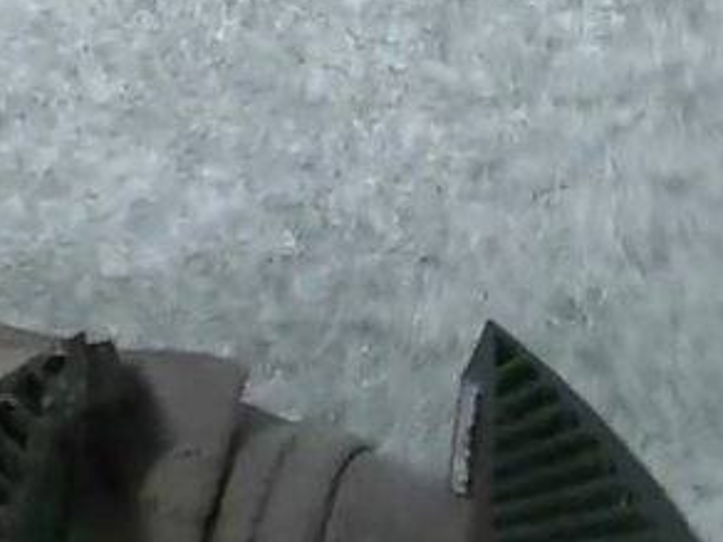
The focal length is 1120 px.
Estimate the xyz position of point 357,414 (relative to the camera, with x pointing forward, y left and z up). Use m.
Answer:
(0.146, 0.001, -0.018)

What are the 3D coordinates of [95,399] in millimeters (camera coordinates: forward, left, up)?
(127, 30, -15)

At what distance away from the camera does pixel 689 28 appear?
151 mm

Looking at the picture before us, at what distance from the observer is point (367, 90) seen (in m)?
0.15

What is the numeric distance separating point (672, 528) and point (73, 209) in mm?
84

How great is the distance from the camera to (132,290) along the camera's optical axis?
5.75 inches

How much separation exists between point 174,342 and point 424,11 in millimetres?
55

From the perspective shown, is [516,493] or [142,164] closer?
[516,493]

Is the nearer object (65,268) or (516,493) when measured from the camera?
(516,493)

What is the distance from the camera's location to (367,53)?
5.94 inches

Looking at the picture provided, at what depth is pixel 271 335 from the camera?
14.6 cm

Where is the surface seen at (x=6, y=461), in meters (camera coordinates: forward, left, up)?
(0.108, 0.035, -0.019)

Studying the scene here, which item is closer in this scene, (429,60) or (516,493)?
(516,493)

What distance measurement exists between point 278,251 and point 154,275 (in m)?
0.02

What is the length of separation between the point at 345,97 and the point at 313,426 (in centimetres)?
4.3

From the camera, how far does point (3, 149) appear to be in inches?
5.85

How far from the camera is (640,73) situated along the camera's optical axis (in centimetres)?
15.0

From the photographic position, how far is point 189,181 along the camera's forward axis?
148 mm

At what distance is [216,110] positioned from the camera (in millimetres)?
150

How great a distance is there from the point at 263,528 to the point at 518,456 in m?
0.03

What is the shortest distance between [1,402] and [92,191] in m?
0.04
